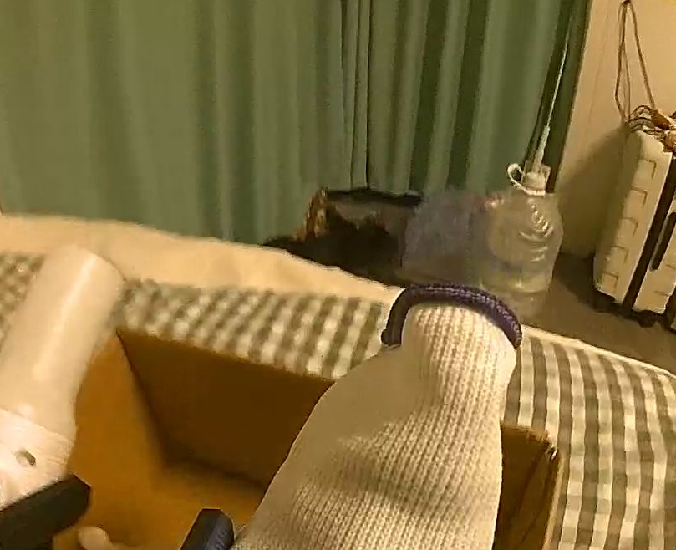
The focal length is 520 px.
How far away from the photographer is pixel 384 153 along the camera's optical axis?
86.50 inches

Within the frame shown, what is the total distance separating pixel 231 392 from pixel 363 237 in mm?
1645

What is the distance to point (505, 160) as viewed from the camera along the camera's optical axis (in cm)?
202.4

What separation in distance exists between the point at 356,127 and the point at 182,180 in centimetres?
102.7

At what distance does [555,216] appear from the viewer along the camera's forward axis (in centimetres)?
145.4

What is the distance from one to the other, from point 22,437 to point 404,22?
6.916 feet

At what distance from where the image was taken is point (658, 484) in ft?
0.80

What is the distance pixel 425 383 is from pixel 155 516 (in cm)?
24.4

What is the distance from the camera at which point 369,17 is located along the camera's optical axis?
191.3 centimetres

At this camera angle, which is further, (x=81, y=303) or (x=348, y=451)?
(x=81, y=303)

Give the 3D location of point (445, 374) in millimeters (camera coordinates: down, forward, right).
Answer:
(18, 94, 20)

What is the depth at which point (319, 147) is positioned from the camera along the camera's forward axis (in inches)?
79.75

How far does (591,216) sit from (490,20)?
2.863ft

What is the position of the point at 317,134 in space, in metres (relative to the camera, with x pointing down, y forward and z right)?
(-0.552, 1.971, -0.081)

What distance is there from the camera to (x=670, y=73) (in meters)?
1.52

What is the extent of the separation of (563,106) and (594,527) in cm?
191.5

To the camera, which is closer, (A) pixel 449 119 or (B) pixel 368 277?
(B) pixel 368 277

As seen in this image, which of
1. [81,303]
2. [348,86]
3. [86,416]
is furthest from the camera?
[348,86]

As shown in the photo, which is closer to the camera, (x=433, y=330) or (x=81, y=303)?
(x=433, y=330)

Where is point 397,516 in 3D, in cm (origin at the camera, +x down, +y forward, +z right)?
(4.3, 8.5, 1.1)

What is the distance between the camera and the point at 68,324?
15.5 cm

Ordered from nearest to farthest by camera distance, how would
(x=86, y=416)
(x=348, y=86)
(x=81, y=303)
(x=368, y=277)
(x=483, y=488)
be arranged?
(x=483, y=488) → (x=81, y=303) → (x=86, y=416) → (x=368, y=277) → (x=348, y=86)

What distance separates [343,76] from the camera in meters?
2.01
